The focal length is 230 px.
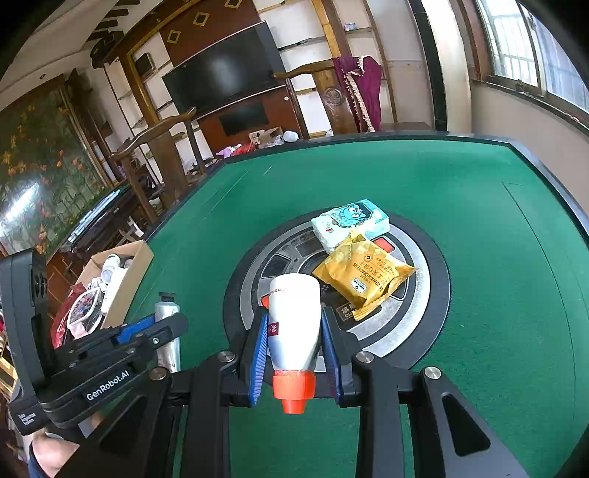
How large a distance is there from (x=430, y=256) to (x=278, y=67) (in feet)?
6.772

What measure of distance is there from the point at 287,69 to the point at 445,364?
2261 mm

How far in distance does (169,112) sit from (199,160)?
1.876 metres

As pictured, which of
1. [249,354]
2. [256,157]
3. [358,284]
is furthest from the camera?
[256,157]

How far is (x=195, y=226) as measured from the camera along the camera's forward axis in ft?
1.304

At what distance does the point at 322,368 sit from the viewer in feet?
0.500

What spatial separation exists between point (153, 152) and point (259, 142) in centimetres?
154.3

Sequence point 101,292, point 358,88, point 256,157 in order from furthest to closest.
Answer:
point 358,88 → point 256,157 → point 101,292

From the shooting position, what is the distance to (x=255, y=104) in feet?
6.327

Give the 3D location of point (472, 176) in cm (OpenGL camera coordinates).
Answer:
(29.2, 10.8, -28.0)

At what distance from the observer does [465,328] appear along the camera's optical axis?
135 millimetres

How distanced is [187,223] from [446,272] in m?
0.433

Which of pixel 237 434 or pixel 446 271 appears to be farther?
pixel 446 271

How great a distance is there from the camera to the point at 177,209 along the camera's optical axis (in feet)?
1.640

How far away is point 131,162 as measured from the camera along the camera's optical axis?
2.581 metres

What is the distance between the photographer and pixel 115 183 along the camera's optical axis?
248.6 cm

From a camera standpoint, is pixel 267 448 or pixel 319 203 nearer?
pixel 267 448

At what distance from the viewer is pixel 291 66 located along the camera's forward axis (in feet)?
5.352

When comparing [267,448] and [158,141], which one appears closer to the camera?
[267,448]

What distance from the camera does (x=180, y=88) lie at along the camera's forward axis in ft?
5.808

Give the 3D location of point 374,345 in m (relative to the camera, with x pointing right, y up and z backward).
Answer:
(0.062, -0.081, -0.154)

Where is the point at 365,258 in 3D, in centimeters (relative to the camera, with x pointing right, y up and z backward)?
(5.9, -1.6, -18.3)

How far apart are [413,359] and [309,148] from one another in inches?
20.24
